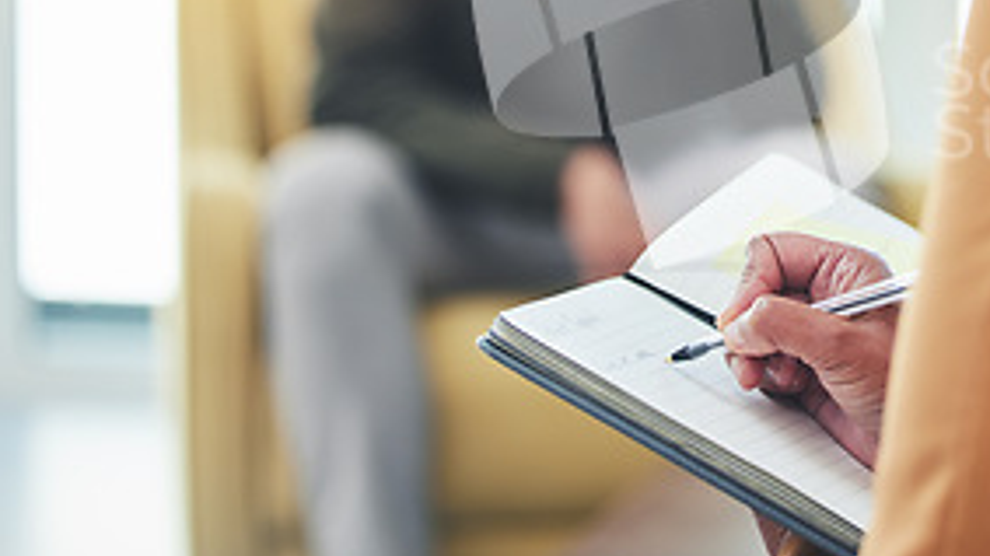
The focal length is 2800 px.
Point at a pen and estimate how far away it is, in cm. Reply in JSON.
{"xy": [823, 305], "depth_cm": 129.0}
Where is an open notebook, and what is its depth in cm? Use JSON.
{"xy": [704, 393], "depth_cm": 130.8}
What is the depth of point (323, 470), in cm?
279.1
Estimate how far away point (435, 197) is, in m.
3.02
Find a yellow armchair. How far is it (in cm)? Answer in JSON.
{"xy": [218, 288], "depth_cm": 281.1}
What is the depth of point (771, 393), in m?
1.32
